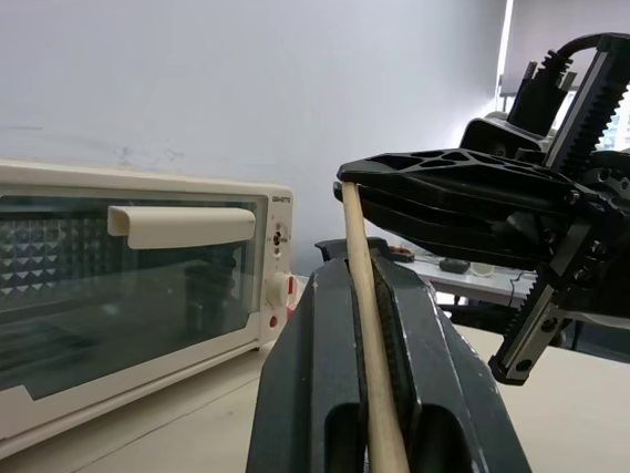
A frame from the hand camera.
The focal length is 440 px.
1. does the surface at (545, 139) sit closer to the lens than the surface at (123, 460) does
Yes.
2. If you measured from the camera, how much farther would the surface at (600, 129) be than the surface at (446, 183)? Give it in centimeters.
2.3 cm.
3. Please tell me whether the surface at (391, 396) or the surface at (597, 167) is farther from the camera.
The surface at (597, 167).
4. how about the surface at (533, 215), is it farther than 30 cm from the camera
No.
